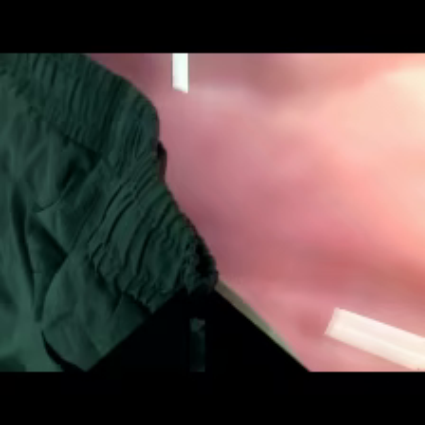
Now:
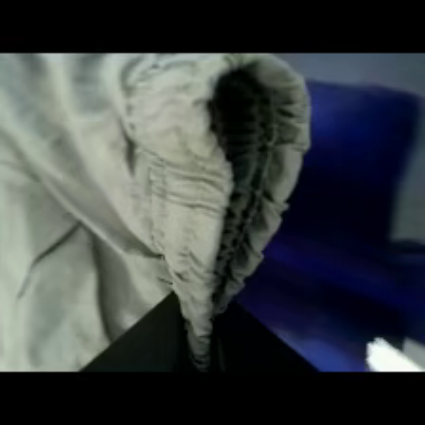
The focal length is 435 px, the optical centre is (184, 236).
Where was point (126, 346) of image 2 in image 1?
on the gripper
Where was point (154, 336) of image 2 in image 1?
on the gripper
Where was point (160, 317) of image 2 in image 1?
on the gripper
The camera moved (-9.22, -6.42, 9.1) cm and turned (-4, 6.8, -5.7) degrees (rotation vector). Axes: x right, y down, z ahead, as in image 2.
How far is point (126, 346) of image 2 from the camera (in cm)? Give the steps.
In image 1: it moves with the camera, so can't triangulate
Depth ≈ 11.4 cm
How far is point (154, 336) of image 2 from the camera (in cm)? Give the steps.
In image 1: it moves with the camera, so can't triangulate
Depth ≈ 11.9 cm
